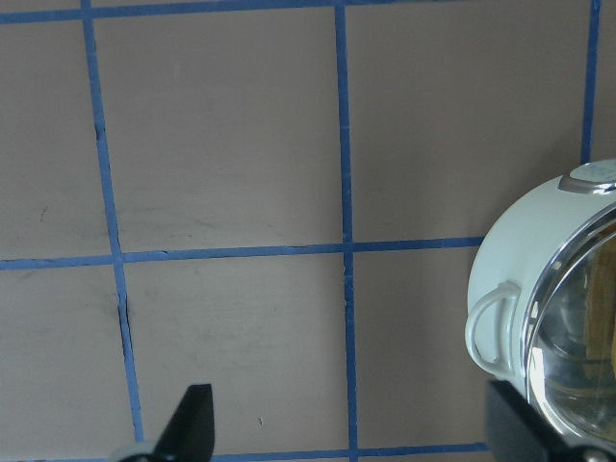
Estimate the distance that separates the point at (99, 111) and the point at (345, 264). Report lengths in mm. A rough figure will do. Roughly 288 millimeters
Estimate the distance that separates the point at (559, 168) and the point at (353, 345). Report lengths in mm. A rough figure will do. Roughly 278 millimeters
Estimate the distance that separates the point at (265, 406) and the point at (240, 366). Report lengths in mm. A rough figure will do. Roughly 55 millimeters
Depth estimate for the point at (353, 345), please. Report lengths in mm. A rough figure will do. Roughly 480 millimeters
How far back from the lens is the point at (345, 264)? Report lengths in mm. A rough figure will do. Roughly 464 millimeters
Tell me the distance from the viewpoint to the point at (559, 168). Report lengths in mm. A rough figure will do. Roughly 447 millimeters
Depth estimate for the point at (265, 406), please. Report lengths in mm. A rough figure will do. Roughly 493 millimeters
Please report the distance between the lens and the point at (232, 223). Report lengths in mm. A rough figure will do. Roughly 457 millimeters
